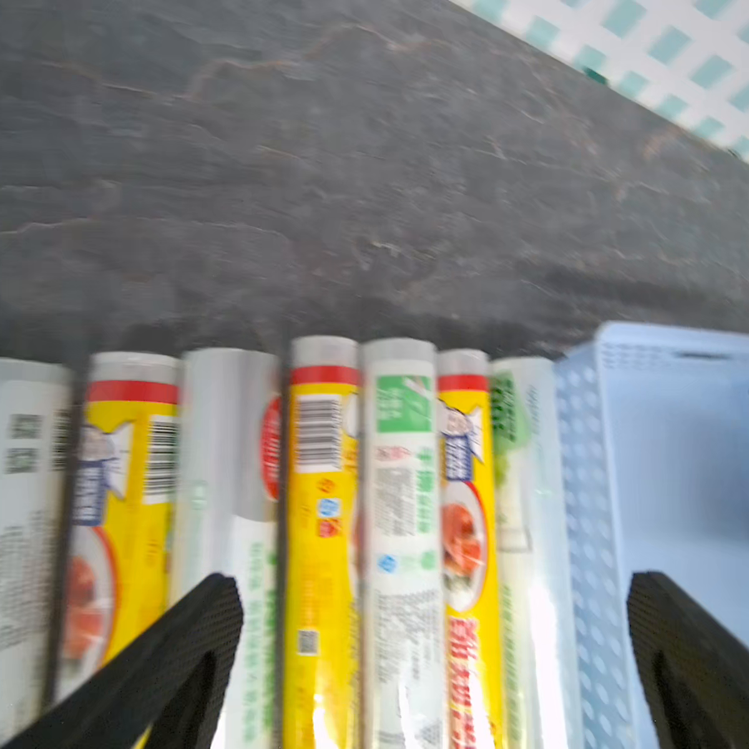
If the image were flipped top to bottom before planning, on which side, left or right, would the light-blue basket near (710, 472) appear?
right
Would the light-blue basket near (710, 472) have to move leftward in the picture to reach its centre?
yes
